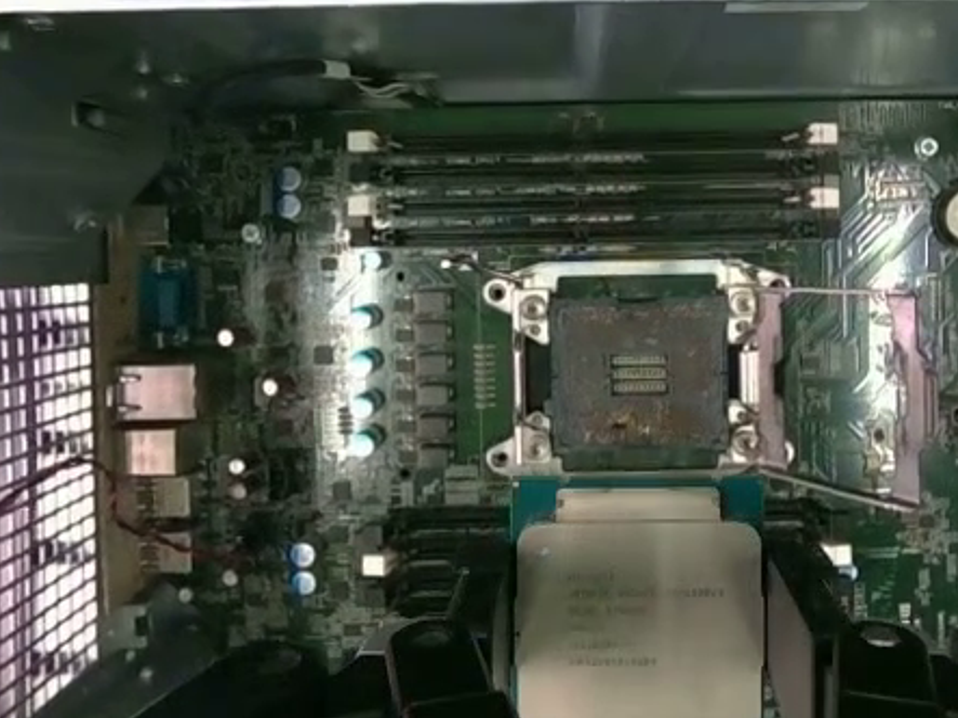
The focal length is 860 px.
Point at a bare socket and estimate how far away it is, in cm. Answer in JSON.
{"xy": [639, 370], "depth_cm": 28.7}
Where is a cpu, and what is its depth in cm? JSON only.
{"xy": [639, 632], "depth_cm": 14.9}
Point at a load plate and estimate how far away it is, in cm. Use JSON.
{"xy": [866, 383], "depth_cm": 29.1}
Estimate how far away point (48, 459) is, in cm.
30.2
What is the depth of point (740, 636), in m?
0.15
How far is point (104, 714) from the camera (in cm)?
24.3
